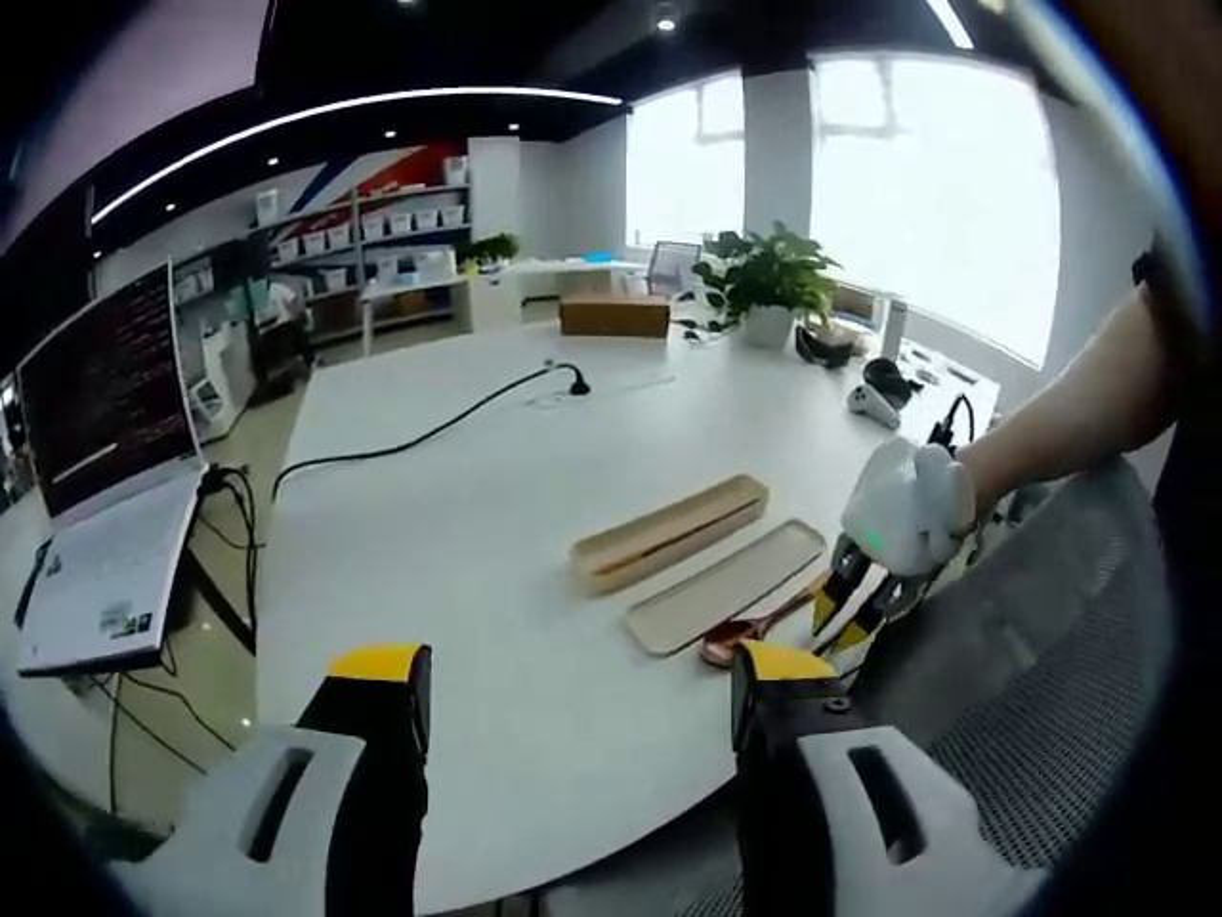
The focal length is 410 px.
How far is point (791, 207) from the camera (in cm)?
177.9
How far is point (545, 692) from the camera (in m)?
0.262
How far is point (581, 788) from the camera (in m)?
0.199
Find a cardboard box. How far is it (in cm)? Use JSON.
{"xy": [611, 314], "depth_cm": 101.1}
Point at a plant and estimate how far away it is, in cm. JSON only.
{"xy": [764, 277], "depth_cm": 91.4}
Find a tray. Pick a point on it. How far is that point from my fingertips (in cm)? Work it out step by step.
Where the fingertips would meet: pixel (596, 621), depth ≈ 12.4 cm
Tray: pixel (669, 532), depth ≈ 39.6 cm
Forward = object depth - fingertip depth = 39.6 - 12.4 = 27.2 cm
Right of the fingertips ≈ 6.7 cm
Down from the fingertips ≈ 1.6 cm
Straight-line distance = √(forward² + right² + down²) = √(27.2² + 6.7² + 1.6²) = 28.1 cm
